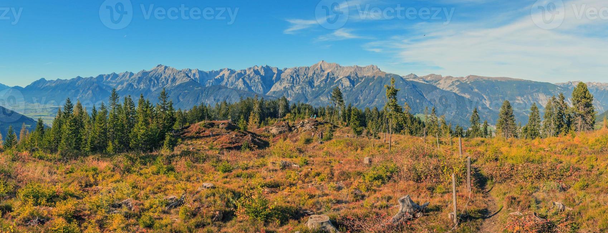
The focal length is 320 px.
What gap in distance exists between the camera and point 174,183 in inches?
949

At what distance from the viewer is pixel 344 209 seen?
2002 centimetres

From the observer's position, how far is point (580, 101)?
2961 inches

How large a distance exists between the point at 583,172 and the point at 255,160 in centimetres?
2852

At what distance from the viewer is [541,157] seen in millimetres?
30086

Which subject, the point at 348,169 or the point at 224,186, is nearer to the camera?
the point at 224,186

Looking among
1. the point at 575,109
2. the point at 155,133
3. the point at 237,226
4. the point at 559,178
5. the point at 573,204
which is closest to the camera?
the point at 237,226

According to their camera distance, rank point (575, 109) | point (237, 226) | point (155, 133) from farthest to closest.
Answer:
point (575, 109) → point (155, 133) → point (237, 226)

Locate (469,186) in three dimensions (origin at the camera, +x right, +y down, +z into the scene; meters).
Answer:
(11.91, 5.00, 23.60)

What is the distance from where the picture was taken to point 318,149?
1936 inches

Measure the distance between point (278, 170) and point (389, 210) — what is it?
1333 cm

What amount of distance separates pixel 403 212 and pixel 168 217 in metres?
13.0

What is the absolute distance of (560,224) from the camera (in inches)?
683

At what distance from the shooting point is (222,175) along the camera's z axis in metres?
28.1

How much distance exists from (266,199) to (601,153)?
31.0 meters

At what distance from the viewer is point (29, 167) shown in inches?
898

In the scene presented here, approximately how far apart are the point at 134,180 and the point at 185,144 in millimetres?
38756

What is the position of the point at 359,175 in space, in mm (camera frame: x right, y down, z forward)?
(4916, 5187, 28863)

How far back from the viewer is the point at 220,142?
57.6m

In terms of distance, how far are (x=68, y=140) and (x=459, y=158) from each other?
7164cm

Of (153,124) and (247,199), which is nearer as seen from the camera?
(247,199)

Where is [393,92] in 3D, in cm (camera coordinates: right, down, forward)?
(1236, -334, 4425)

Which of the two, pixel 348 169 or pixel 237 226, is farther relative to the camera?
pixel 348 169
